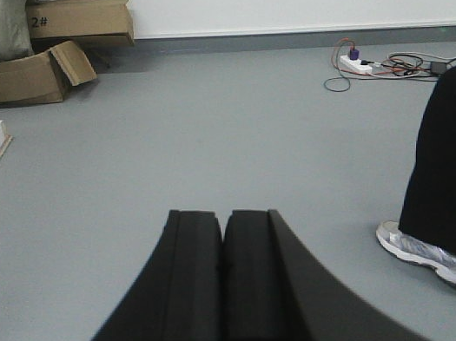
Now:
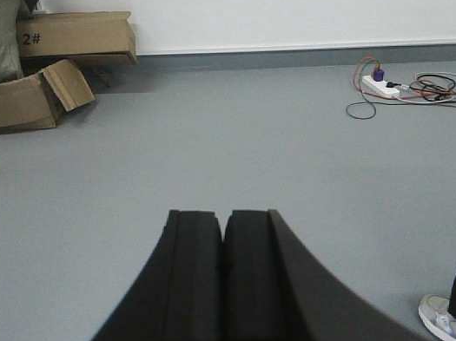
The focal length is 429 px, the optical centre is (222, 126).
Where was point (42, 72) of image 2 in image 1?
[50, 50]
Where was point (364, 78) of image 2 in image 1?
[341, 57]
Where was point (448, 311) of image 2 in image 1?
[398, 229]
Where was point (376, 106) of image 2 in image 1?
[351, 80]
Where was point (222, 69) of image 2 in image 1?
[213, 52]
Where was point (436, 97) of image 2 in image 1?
[405, 73]
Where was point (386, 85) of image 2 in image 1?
[361, 63]
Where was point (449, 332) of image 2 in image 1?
[400, 247]
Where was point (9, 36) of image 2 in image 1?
[20, 18]
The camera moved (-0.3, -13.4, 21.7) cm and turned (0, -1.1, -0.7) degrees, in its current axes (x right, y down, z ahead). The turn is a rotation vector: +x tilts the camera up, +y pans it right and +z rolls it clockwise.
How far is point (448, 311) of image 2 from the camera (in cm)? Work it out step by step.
Match in image 1: (398, 229)
Lens distortion: small
Corrected for the turn = (398, 229) rotated by (0, 1.1, 0.7) degrees = (406, 232)
Disparity in y = 232 − 311 = -79 px
Pixels from centre = 232 − 126 = 106 px
Depth = (focal length × move down − pixels from centre × move ahead) / disparity = (429 × (-13.4) − 106 × 21.7) / (-79) = (-5748.6 − 2300.2) / (-79) = -8048.8 / (-79) = 101.9 cm
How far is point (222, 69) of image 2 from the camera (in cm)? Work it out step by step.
Match in image 1: (213, 52)
Lens distortion: small
Corrected for the turn = (213, 52) rotated by (0, 1.1, 0.7) degrees = (222, 52)
Disparity in y = 52 − 69 = -17 px
Pixels from centre = 52 − 126 = -74 px
Depth = (focal length × move down − pixels from centre × move ahead) / disparity = (429 × (-13.4) − (-74) × 21.7) / (-17) = (-5748.6 − (-1605.8)) / (-17) = -4142.8 / (-17) = 243.7 cm
